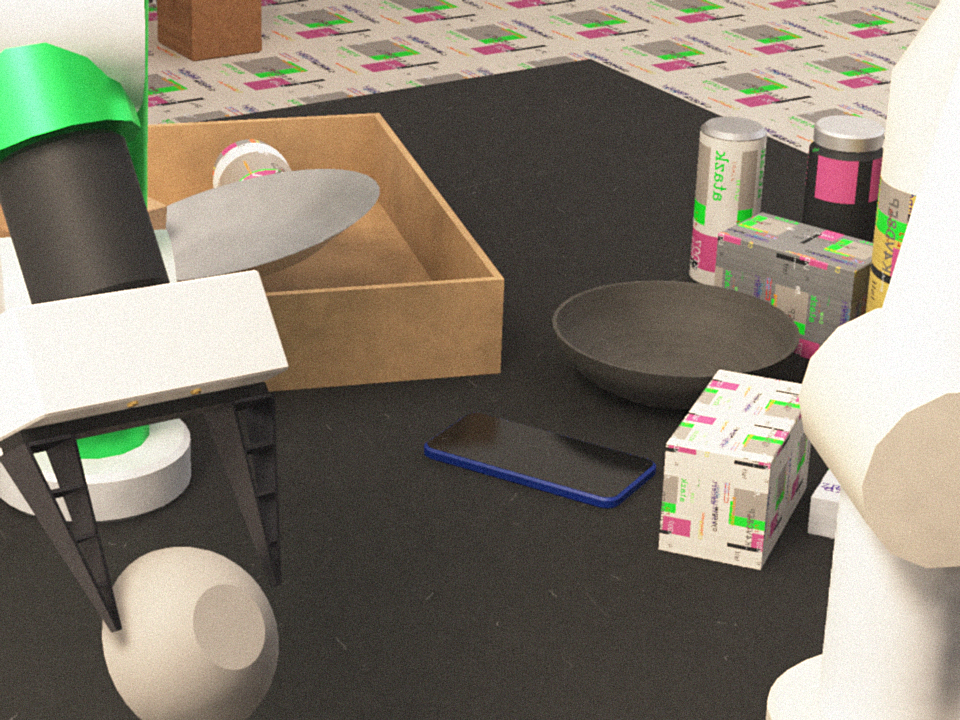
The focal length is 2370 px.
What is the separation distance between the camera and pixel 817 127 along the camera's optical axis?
1.888 m

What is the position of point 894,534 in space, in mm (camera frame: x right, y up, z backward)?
(206, -87, -1178)

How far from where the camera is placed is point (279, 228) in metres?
1.854

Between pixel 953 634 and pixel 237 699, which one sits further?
pixel 953 634

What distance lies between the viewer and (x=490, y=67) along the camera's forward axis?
15.137 feet

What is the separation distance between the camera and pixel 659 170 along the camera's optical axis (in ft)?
7.215

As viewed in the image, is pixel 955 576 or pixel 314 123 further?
pixel 314 123

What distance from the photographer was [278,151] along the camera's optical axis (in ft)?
6.780

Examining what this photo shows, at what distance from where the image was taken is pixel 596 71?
248.4 centimetres

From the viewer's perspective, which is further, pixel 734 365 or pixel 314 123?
pixel 314 123

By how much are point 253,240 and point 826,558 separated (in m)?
0.560

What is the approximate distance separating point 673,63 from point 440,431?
3.110 m

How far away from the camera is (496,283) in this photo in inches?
68.19

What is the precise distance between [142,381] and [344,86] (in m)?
3.515

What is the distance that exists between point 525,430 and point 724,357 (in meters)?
0.206

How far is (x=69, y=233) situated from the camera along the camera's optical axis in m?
1.001

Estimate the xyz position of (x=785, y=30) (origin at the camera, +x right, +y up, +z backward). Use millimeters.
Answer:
(636, 686, -4933)
